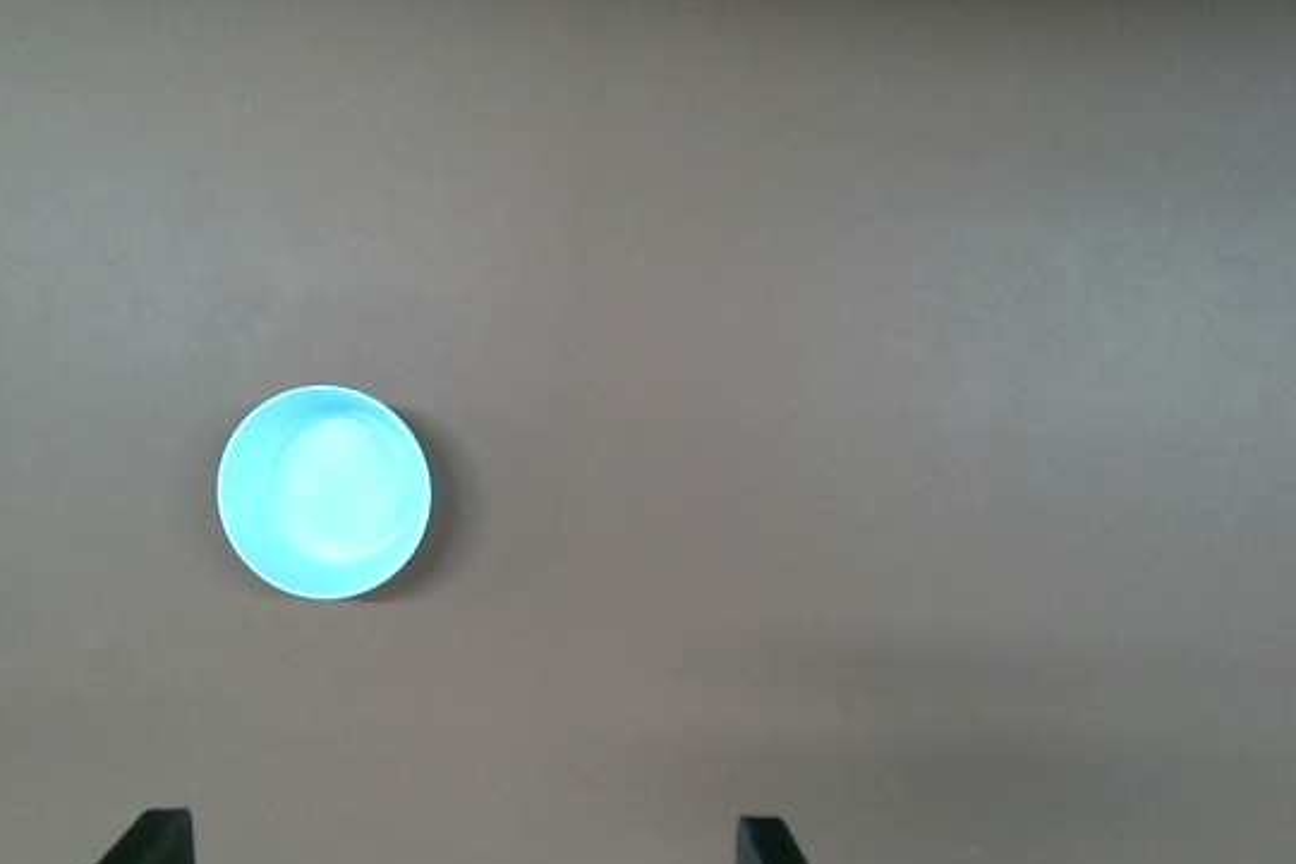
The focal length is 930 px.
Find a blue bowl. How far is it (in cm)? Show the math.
Position in the image: (324, 494)
Edges: (324, 386), (324, 599)
Size in pixels = 599 - 386 = 213 px
Real size ≈ 12.2 cm
Distance from the camera = focal length · real size / size in pixels = 930 · 12.2 / 213 = 53.3 cm
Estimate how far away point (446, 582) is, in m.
0.57
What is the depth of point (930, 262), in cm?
54.5
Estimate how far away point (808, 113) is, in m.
0.54
